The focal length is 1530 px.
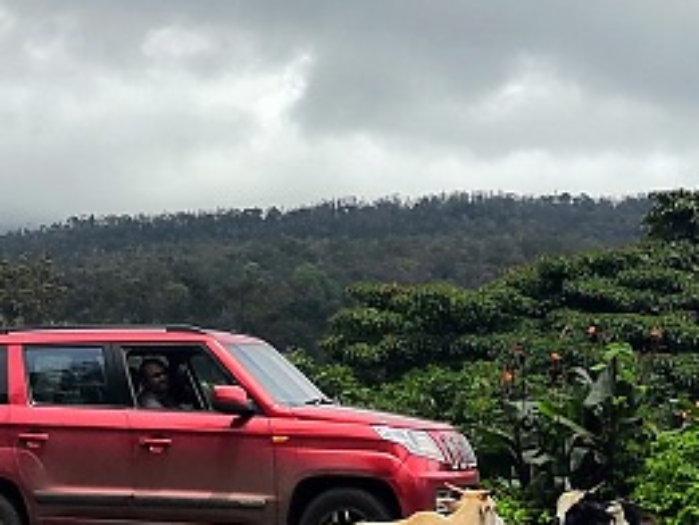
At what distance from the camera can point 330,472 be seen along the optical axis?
10.4 m

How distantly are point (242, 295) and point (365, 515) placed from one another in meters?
55.5

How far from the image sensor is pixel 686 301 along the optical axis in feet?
124

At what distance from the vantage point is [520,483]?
45.8 ft

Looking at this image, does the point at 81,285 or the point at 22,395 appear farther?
the point at 81,285

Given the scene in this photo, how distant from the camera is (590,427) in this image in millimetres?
13908

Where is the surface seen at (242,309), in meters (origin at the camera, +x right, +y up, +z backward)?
(-4.48, -1.95, -63.19)

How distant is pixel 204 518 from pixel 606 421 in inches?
182

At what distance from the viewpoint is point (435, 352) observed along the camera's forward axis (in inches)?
1537

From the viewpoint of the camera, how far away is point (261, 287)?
66666mm

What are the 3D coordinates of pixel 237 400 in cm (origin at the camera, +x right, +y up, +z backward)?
(-79, -96, -1056)

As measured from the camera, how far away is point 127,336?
11024mm

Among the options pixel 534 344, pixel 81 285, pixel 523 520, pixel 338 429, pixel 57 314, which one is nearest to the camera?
pixel 338 429

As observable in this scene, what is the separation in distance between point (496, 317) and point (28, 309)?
16744 mm

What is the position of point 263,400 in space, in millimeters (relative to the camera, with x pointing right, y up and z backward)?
(-601, -959, -10589)

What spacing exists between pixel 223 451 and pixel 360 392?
69.5ft

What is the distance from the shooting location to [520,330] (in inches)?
1498

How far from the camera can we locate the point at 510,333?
124 feet

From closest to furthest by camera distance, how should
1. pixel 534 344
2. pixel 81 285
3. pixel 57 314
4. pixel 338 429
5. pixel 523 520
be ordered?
pixel 338 429
pixel 523 520
pixel 534 344
pixel 57 314
pixel 81 285

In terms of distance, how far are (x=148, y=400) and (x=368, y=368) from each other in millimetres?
28410

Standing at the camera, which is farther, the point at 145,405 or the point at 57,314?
the point at 57,314

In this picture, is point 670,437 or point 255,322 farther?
point 255,322

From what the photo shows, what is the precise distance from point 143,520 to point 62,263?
62083 millimetres
